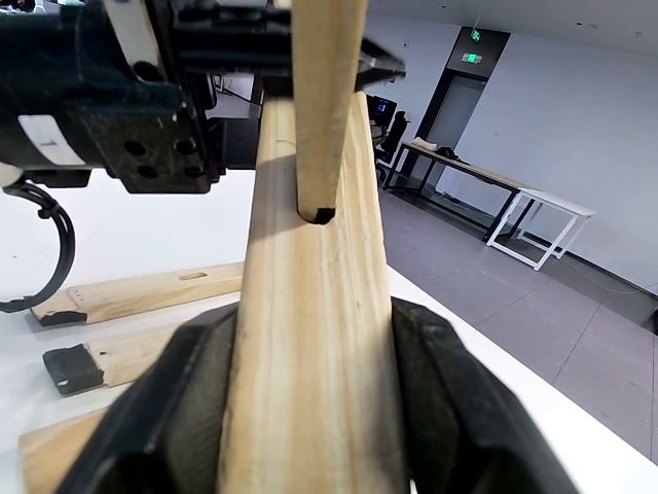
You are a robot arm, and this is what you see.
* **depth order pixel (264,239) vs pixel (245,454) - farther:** pixel (264,239)
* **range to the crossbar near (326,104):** 7 cm
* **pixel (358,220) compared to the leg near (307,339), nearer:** the leg near (307,339)
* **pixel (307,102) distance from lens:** 7 cm
